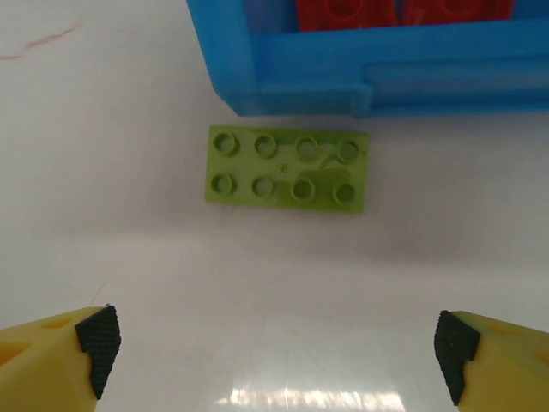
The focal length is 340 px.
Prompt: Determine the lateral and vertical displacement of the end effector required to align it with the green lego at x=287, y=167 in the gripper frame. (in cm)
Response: Go 0.4cm right and 2.7cm up.

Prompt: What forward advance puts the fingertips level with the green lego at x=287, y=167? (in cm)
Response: 5.5cm in the pointing direction.

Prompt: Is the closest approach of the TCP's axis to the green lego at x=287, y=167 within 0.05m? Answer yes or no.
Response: Yes

